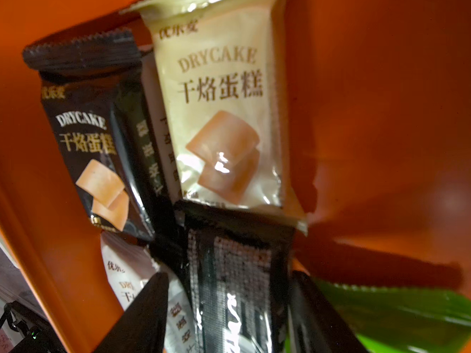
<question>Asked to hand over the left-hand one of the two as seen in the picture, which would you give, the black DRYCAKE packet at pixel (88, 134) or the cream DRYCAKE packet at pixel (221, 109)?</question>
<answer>the black DRYCAKE packet</answer>
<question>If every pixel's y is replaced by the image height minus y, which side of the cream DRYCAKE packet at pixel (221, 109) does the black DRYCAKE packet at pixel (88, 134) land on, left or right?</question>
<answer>left</answer>
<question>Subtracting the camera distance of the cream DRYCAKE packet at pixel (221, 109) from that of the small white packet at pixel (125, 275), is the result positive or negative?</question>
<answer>positive</answer>
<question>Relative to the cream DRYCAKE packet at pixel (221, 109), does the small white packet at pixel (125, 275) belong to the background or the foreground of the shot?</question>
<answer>the background</answer>
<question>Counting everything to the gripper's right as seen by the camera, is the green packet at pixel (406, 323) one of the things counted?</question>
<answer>yes</answer>
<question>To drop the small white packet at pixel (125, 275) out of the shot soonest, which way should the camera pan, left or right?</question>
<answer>right</answer>
